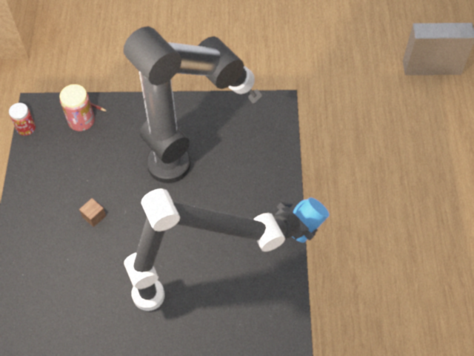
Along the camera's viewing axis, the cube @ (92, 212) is 2.21 m out.
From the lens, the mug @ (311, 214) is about 2.11 m away.
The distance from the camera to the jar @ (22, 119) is 2.35 m.
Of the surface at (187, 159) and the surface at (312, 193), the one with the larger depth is the surface at (312, 193).
